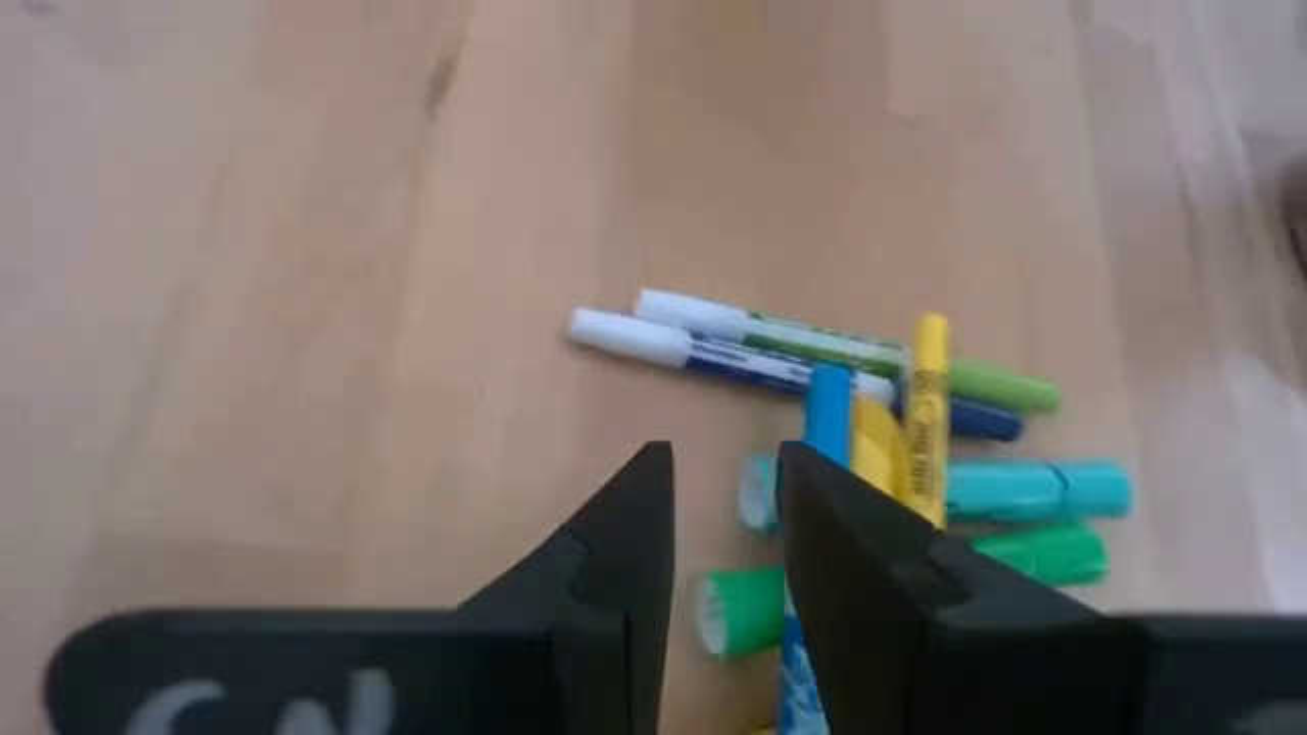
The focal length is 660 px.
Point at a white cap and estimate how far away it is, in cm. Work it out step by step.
Position in the image: (623, 335)
Endpoints: (570, 322), (690, 351)
Size in the image = √((690 - 570)² + (351 - 322)²) = 123 px
Physical size ≈ 3.1 cm
Distance = focal length · physical size / size in the image = 660 · 3.1 / 123 = 16.6 cm
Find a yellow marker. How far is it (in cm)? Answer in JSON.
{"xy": [928, 380], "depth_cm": 16.7}
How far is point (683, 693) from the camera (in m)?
0.15
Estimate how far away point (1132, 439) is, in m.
0.22
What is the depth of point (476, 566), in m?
0.15
